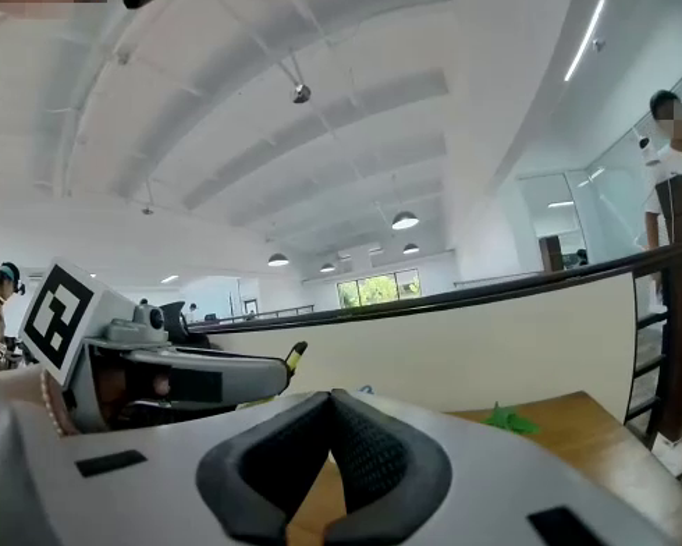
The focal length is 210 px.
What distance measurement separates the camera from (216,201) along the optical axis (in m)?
3.880

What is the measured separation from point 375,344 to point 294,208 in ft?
14.914

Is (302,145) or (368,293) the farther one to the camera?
(368,293)

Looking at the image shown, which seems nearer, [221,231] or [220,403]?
[220,403]

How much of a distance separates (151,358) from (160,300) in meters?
5.773

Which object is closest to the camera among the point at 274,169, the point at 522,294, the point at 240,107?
the point at 522,294

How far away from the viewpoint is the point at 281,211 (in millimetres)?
4639

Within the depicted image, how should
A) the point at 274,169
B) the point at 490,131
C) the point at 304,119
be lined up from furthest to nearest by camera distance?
the point at 274,169
the point at 304,119
the point at 490,131

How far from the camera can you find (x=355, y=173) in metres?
3.924

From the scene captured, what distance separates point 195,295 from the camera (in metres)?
4.446

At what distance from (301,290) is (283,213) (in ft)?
6.667

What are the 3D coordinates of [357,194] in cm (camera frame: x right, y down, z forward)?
(35.5, -173.0, 448.0)

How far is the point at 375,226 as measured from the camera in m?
5.608

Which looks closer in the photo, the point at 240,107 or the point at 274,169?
the point at 240,107

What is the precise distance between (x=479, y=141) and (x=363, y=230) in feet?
12.209

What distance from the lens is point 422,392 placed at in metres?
0.478

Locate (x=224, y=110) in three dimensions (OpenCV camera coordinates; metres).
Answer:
(-1.474, -2.130, 2.136)

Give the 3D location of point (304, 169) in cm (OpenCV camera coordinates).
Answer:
(-66.6, -191.9, 364.2)

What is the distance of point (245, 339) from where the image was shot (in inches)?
28.53

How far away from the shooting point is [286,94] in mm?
2212

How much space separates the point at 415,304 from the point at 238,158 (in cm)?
377.4

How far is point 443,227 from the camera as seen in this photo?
519.3cm

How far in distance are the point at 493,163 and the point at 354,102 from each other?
79.30 inches
